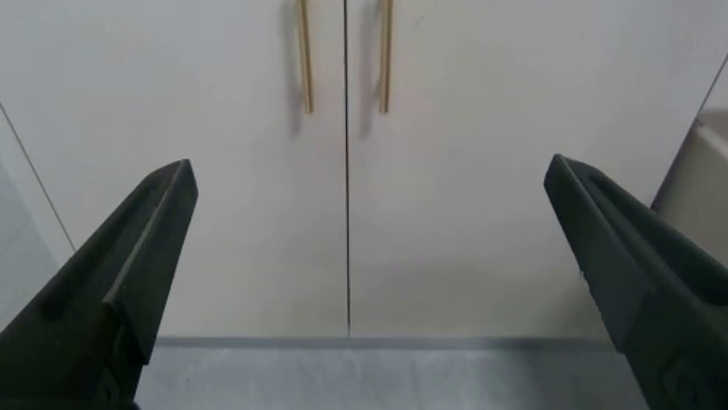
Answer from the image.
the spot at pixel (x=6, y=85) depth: 50 centimetres
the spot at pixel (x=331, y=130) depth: 55 centimetres
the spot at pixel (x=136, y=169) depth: 58 centimetres
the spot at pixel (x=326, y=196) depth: 62 centimetres
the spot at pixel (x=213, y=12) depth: 46 centimetres
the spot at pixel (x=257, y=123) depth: 54 centimetres
